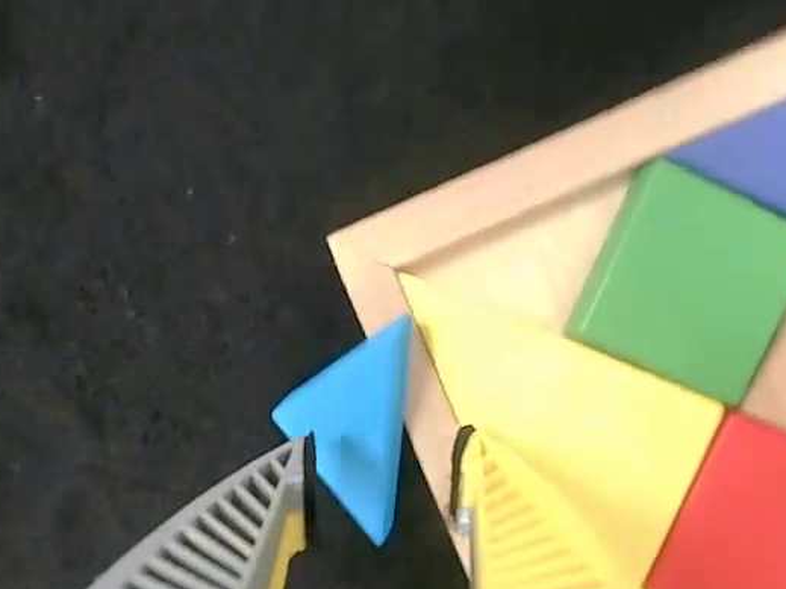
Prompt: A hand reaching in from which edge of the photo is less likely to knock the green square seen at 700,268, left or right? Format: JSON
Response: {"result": "left"}

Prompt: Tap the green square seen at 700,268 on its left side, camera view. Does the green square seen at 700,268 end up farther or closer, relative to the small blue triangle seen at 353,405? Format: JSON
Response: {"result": "farther"}

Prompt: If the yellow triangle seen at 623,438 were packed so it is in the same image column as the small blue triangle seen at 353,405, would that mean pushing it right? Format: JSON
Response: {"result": "no"}

